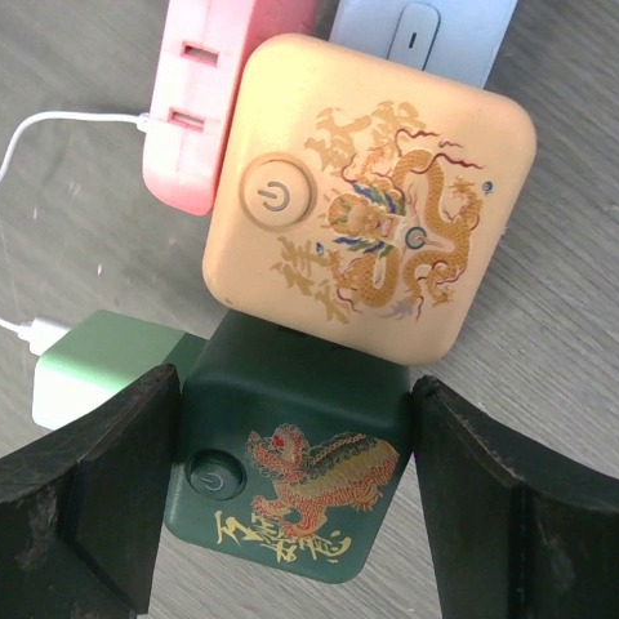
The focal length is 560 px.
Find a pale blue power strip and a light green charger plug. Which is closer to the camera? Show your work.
Pale blue power strip: pixel (436, 35), depth ≈ 14.3 cm
Light green charger plug: pixel (117, 344), depth ≈ 16.4 cm
Comparison: 14.3 < 16.4
Answer: pale blue power strip
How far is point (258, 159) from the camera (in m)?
0.105
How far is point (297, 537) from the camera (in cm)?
13.8
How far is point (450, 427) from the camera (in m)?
0.104
